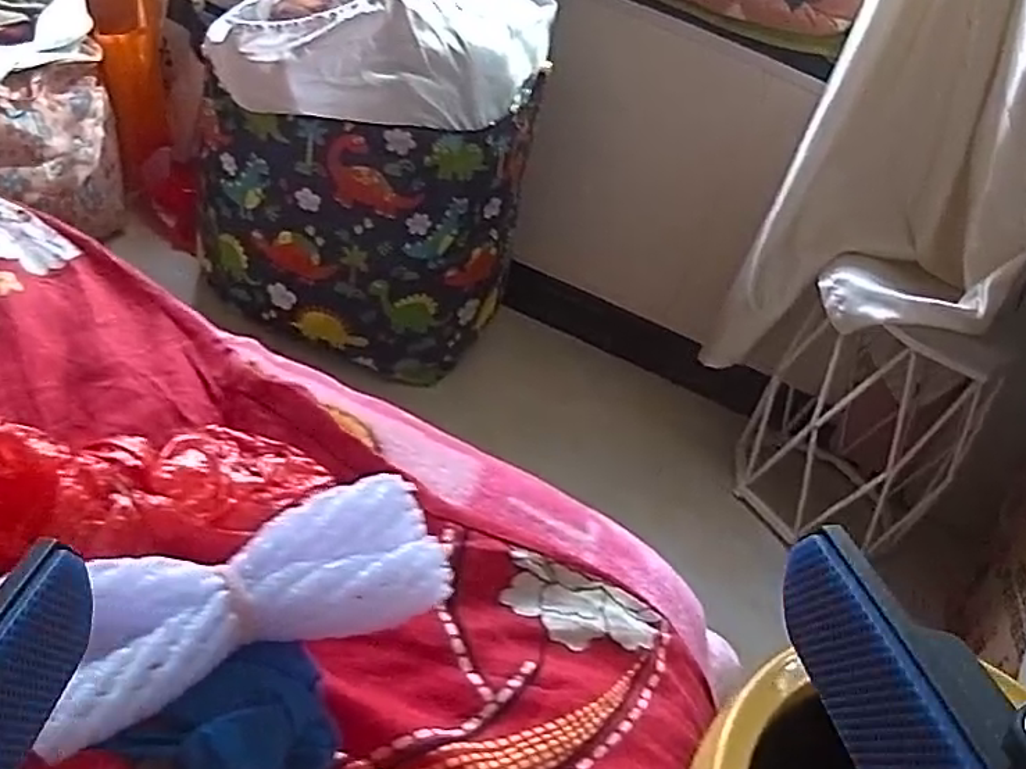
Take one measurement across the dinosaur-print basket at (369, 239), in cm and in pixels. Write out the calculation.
Physical span ≈ 50.8 cm
Edges: (200, 230), (513, 228)
Apparent span = √((513 − 200)² + (230 − 228)²) = 313 px
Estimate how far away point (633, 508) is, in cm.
126.9
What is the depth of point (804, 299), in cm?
132.8
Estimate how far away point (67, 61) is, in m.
1.303
